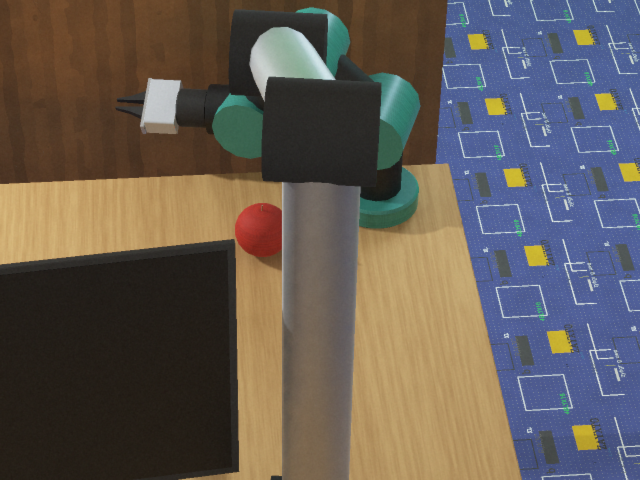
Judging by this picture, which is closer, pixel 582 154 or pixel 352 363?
pixel 352 363

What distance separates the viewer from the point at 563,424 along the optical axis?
147.54 inches

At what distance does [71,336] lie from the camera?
2097 millimetres

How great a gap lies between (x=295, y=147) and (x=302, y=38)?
0.393 m

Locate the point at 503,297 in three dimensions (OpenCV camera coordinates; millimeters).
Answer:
(394, 124, 4026)

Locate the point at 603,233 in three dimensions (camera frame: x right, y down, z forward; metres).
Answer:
(0.634, -0.015, 4.190)

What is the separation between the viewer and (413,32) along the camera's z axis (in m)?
3.025

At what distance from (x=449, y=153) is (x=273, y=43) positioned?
7.570 ft

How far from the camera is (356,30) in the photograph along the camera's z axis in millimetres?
3012

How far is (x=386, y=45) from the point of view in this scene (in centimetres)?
303.7

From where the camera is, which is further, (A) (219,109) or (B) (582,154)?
(B) (582,154)

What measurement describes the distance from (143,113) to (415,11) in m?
0.468

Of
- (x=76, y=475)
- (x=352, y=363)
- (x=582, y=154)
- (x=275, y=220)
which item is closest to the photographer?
(x=352, y=363)

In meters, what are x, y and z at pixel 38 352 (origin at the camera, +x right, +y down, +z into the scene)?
(-0.316, 0.126, 2.104)

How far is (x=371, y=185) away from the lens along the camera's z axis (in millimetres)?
1824

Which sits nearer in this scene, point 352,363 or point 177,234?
point 352,363

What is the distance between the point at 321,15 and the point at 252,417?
62.2 cm

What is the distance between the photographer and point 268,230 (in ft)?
9.081

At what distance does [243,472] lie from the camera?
2494 mm

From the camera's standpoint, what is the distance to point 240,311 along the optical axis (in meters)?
2.728

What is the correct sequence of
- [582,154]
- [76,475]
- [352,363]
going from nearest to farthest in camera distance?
1. [352,363]
2. [76,475]
3. [582,154]

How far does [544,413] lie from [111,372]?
69.90 inches

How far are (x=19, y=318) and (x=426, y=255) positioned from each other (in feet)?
2.984
